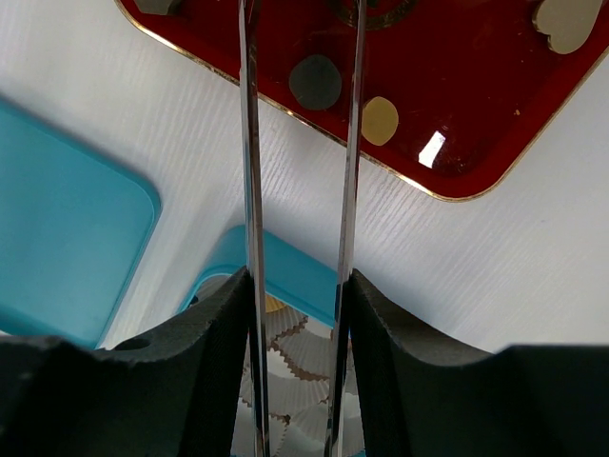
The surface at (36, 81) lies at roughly 23 centimetres from the camera.
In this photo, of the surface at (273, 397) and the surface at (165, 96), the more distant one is the surface at (273, 397).
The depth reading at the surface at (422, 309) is 28 centimetres.
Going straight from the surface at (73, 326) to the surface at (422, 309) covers 28 centimetres.
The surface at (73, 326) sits 31 centimetres from the camera.
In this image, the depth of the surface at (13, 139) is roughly 24 centimetres.
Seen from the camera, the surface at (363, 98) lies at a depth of 21 centimetres.
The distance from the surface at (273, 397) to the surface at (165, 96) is 23 centimetres.
